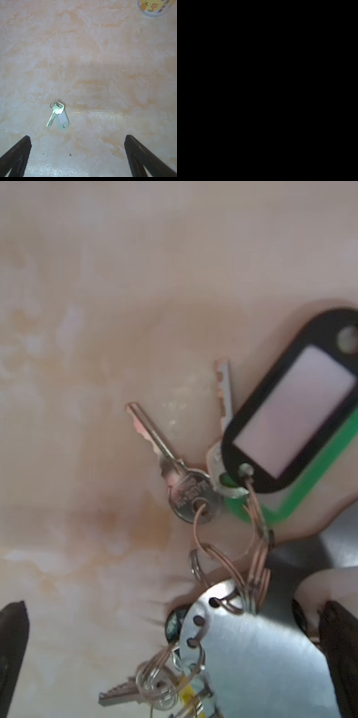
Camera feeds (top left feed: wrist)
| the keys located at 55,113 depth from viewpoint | 21 centimetres |
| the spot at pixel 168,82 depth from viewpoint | 23 centimetres |
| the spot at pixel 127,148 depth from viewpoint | 9 centimetres |
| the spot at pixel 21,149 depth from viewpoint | 8 centimetres |
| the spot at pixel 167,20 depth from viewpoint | 26 centimetres |
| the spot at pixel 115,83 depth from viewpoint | 23 centimetres |
